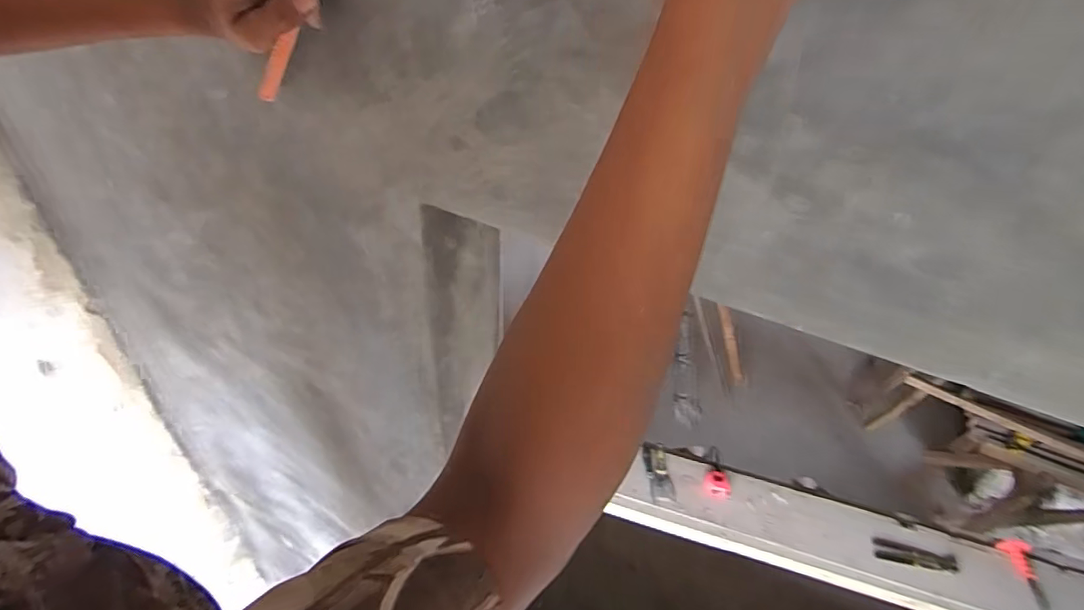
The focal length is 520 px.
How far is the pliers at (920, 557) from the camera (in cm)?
147.0
